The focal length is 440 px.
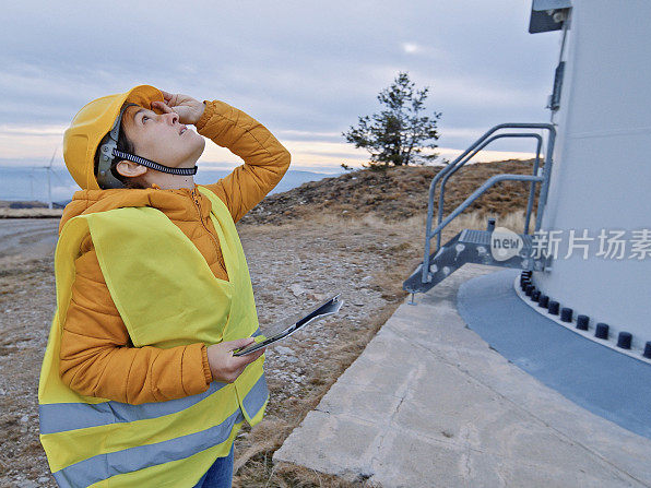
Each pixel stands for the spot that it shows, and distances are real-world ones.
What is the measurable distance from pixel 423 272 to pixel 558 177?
1454 mm

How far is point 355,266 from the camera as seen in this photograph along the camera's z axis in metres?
7.06

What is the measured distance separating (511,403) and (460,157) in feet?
9.06

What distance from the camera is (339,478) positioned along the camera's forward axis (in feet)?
6.73

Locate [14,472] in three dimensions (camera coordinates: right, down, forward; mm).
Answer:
(-1713, 1259, 2304)

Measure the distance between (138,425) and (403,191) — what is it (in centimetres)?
1815

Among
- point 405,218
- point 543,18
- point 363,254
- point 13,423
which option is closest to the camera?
point 13,423

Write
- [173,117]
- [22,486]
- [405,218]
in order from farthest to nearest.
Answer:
[405,218] > [22,486] > [173,117]

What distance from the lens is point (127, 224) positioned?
101 centimetres

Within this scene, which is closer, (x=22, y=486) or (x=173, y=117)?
(x=173, y=117)

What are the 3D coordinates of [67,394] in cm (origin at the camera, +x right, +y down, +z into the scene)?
(-67, 39, 110)

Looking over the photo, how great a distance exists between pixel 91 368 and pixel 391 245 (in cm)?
777

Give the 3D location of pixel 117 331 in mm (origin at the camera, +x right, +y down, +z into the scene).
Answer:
(-530, 222, 1080)

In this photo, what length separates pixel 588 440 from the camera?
244 cm

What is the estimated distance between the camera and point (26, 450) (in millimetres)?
2499

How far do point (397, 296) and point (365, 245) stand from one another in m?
3.16

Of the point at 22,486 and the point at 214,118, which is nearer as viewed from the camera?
the point at 214,118

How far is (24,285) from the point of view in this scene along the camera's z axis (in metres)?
6.33

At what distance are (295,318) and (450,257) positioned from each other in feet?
11.3

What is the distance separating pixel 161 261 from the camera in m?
1.07

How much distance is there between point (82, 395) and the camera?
1.12 m

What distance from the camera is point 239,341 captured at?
113 centimetres

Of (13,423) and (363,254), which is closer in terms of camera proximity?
(13,423)
